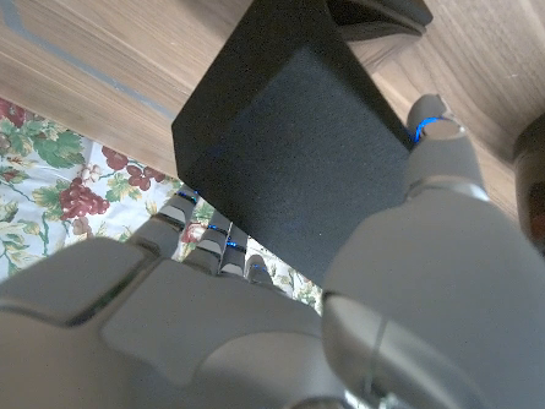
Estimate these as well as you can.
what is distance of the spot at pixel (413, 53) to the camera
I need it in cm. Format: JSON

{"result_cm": 24.3}

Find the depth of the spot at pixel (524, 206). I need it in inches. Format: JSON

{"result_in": 10.5}

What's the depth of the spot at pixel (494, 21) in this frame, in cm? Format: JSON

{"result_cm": 20.3}

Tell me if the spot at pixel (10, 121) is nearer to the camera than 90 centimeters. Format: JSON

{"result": true}

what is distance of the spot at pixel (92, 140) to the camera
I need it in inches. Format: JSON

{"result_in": 24.2}

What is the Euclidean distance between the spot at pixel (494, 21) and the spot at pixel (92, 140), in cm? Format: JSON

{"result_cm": 69.2}

